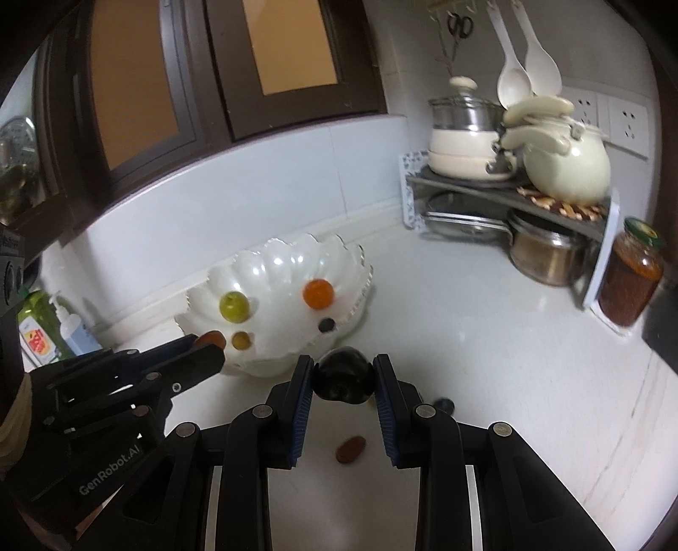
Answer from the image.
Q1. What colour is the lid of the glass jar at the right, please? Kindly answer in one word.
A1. Green

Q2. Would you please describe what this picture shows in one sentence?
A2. A black gripper holds a dark, round object above a white kitchen counter, with a scalloped white bowl of fruit-like items behind it and pots on a small rack to the right.

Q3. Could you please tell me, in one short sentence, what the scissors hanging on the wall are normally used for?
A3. They are normally used for cutting things.

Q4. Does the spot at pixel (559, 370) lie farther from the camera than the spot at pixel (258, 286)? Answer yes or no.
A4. No

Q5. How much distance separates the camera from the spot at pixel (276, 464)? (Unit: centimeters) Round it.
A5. 7 centimetres

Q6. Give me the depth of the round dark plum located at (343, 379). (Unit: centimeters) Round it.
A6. 11 centimetres

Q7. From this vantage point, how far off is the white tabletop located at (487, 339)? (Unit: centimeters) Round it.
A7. 28 centimetres

